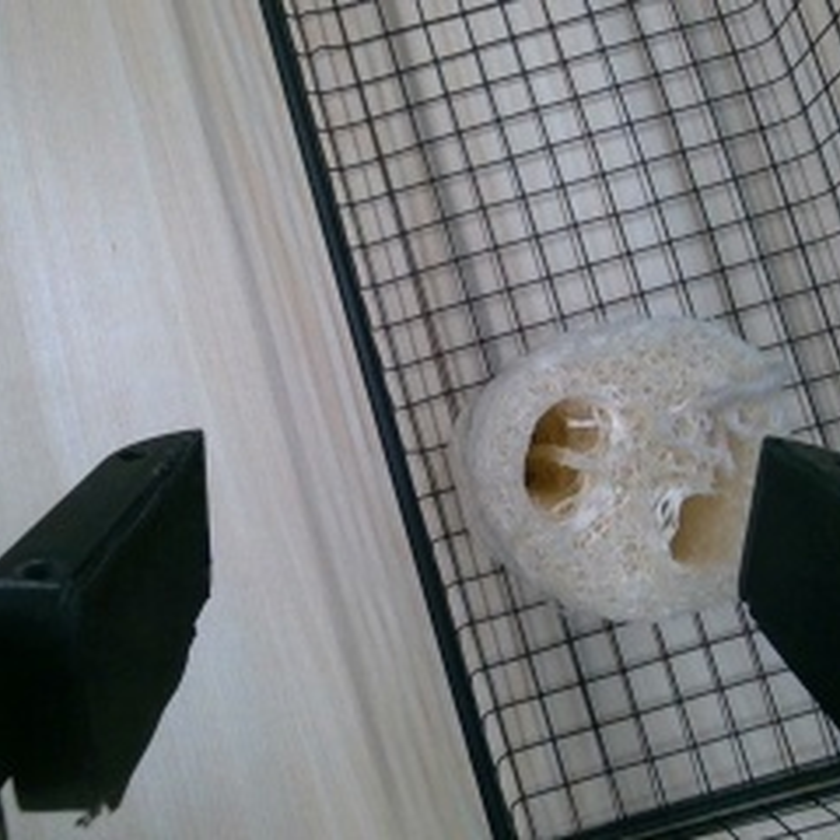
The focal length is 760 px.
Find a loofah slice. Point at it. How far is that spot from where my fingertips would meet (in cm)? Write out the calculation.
Where the fingertips would meet: pixel (460, 478), depth ≈ 11.2 cm
Loofah slice: pixel (621, 470), depth ≈ 14.8 cm
Forward = object depth − fingertip depth = 14.8 − 11.2 = 3.6 cm
Right of the fingertips ≈ 3.4 cm
Down from the fingertips ≈ 0.1 cm
Total distance = √(forward² + right² + down²) = √(3.6² + 3.4² + 0.1²) = 5.0 cm
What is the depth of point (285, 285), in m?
0.23
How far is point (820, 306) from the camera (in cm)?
23.0
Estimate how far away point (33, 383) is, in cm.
23.5
